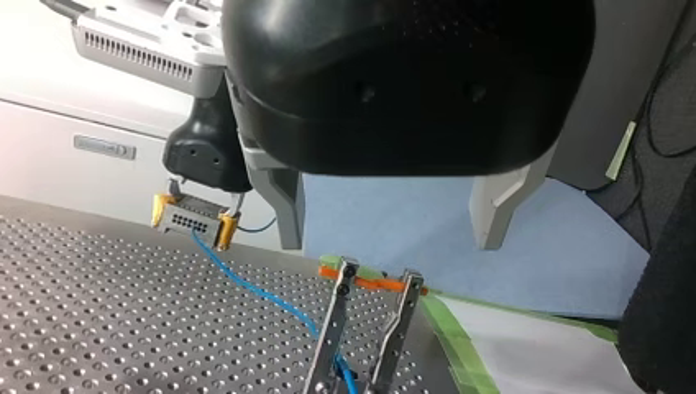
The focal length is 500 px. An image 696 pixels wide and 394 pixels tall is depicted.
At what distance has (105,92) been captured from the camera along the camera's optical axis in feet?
3.198

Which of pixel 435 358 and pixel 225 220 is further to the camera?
pixel 435 358

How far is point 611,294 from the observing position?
31.75 inches

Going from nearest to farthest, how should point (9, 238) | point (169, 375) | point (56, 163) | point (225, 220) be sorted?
point (169, 375) → point (225, 220) → point (9, 238) → point (56, 163)

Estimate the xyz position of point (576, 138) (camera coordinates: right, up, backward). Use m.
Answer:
(0.493, 0.163, -1.105)

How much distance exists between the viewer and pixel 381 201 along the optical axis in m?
0.872

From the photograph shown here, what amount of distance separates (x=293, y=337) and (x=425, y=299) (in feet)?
0.769

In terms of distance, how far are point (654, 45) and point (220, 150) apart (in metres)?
1.047

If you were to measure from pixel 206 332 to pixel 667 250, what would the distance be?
59.8 cm

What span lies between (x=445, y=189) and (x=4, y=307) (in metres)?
0.695

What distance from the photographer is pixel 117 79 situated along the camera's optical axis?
969 mm

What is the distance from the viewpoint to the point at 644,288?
0.688m

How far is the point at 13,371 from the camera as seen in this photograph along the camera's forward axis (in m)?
0.315

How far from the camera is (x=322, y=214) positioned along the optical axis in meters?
0.827

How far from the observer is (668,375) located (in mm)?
616

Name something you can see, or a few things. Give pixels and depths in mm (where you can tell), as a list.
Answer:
- little orange clip [373,284]
- thin metal post [332,327]: 178 mm

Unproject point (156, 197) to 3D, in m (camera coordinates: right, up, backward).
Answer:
(-0.158, 0.012, -0.401)

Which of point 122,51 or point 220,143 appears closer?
point 122,51
